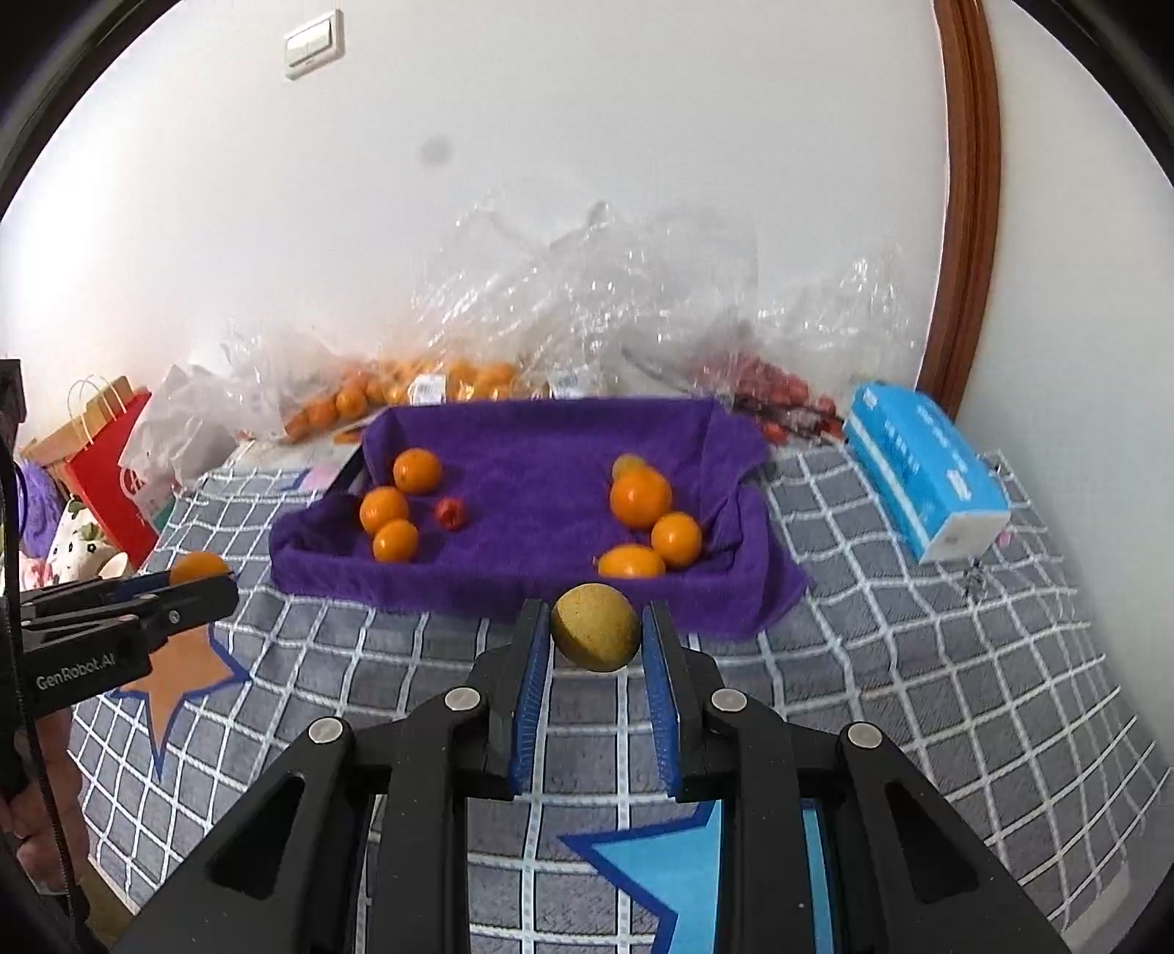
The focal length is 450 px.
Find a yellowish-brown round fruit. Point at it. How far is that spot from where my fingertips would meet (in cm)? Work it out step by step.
Where the fingertips would meet: pixel (599, 624), depth ≈ 12.9 cm
Yellowish-brown round fruit: pixel (594, 627), depth ≈ 11.0 cm
Ahead = object depth − fingertip depth = 11.0 − 12.9 = -1.9 cm
Right of the fingertips ≈ -0.1 cm
Down from the fingertips ≈ -0.5 cm
Total distance = √(ahead² + right² + down²) = √((-1.9)² + (-0.1)² + (-0.5)²) = 2.0 cm
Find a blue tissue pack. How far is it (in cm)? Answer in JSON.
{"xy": [924, 470], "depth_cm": 26.0}
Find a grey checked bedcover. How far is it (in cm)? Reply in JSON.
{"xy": [918, 661], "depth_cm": 21.1}
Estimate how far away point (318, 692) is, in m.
0.227
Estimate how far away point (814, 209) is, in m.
0.396
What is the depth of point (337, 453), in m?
0.433
